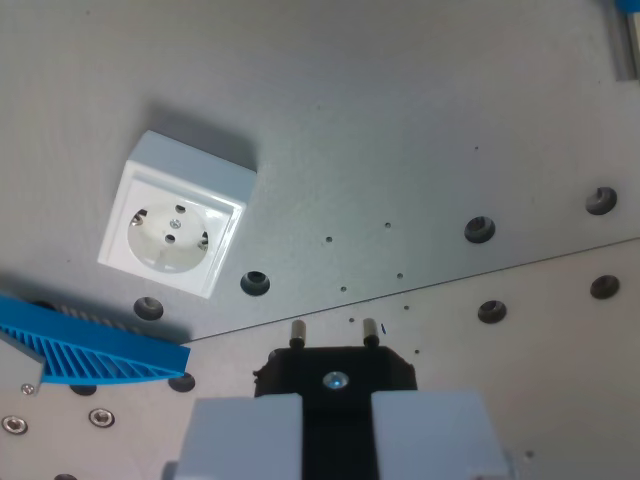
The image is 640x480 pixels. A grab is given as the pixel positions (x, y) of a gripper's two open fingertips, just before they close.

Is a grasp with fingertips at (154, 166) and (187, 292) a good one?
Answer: No

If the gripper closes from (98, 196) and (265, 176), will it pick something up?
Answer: Yes

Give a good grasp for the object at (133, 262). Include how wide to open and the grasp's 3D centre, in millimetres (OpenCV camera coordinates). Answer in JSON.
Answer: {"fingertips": [[102, 181], [252, 237]], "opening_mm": 82, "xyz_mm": [-77, -15, 330]}

